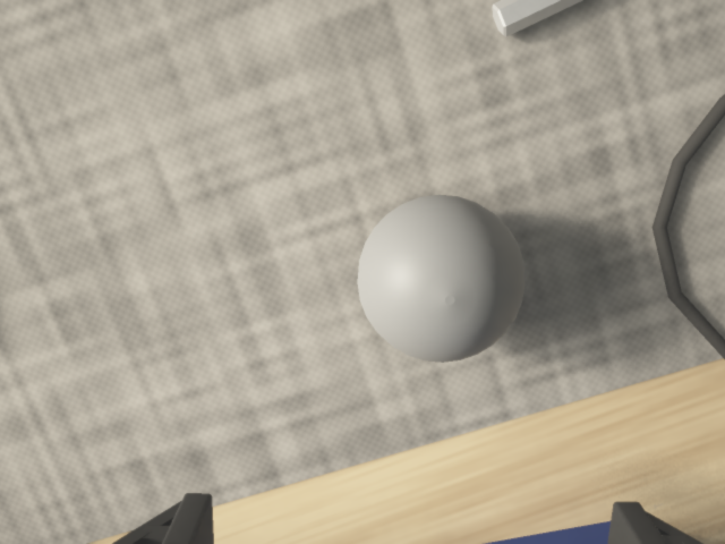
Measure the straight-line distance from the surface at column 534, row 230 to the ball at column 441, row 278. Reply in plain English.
From the surface at column 534, row 230 to the ball at column 441, row 278 it is 4.9 centimeters.
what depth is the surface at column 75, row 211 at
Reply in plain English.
The range from the camera to the surface at column 75, row 211 is 17.3 centimeters.
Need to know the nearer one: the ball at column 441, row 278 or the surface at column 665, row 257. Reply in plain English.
From the camera's viewpoint, the closer of the ball at column 441, row 278 and the surface at column 665, row 257 is the ball at column 441, row 278.
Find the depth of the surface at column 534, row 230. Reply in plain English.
The depth at the surface at column 534, row 230 is 17.2 centimeters.
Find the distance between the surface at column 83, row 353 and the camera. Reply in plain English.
The surface at column 83, row 353 appears at a camera distance of 18.2 centimeters.
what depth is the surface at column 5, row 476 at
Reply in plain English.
The surface at column 5, row 476 sits 19.1 centimeters from the camera.
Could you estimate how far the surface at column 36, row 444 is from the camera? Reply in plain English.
From the viewpoint of this photo, the surface at column 36, row 444 is 18.8 centimeters away.
